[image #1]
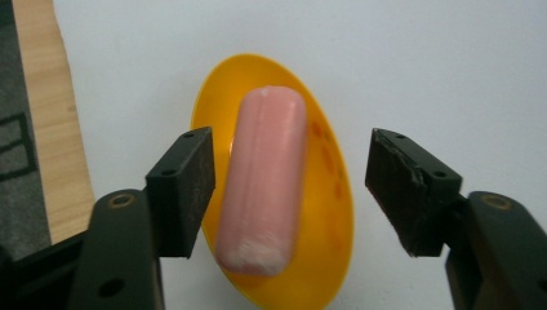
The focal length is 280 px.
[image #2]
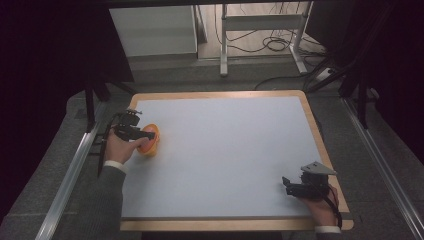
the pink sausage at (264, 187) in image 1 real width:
35 mm
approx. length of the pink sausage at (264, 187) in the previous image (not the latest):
88 mm
